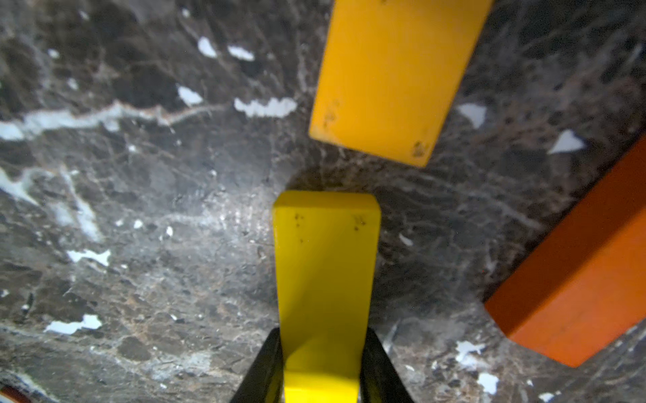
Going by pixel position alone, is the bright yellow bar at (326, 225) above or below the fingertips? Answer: above
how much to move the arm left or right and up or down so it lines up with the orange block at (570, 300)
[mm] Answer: 73 millimeters to the right / 35 millimeters up
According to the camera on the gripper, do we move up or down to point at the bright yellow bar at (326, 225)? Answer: up
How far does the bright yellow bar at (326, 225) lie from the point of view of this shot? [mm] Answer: 62 millimeters
